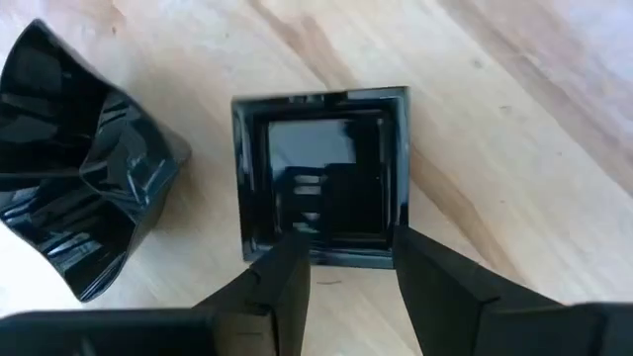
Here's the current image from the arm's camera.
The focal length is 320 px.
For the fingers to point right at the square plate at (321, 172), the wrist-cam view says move up.
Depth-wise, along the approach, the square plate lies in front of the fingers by 0.013 m.
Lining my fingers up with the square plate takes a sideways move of 0.009 m left.
